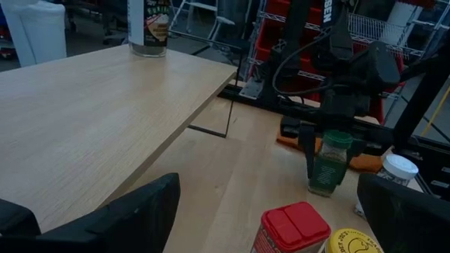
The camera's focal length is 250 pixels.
the green-lidded spice jar offset from gripper (L/R): Right by 12.2 cm
forward reach from the gripper tips to the green-lidded spice jar: 26.8 cm
